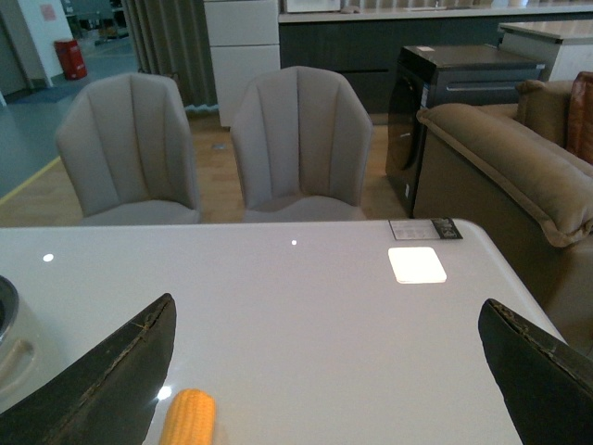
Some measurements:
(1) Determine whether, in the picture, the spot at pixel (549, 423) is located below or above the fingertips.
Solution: below
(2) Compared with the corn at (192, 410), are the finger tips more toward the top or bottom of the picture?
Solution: top
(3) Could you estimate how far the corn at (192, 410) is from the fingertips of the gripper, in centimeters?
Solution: around 35.1 cm
